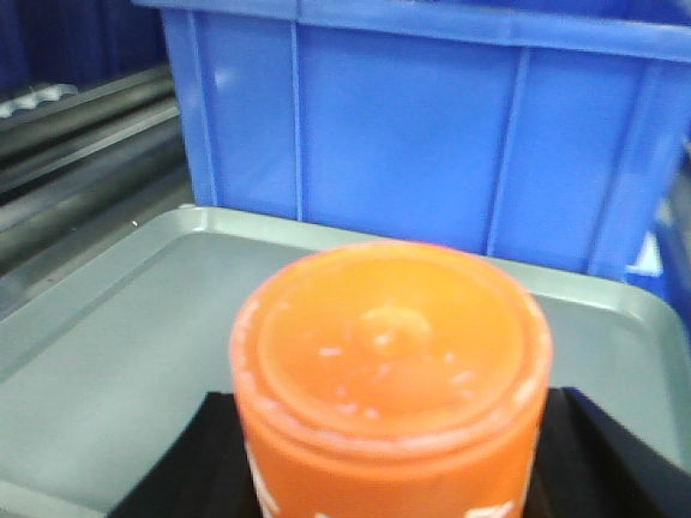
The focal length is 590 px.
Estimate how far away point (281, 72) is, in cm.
38.7
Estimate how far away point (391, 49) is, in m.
0.359
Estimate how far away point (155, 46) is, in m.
0.811
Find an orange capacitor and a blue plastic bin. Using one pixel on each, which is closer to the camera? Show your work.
Orange capacitor: pixel (390, 396), depth ≈ 7.4 cm
Blue plastic bin: pixel (456, 132), depth ≈ 37.8 cm
Comparison: 7.4 < 37.8
Closer: orange capacitor
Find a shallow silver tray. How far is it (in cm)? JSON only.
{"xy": [132, 312], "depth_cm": 35.1}
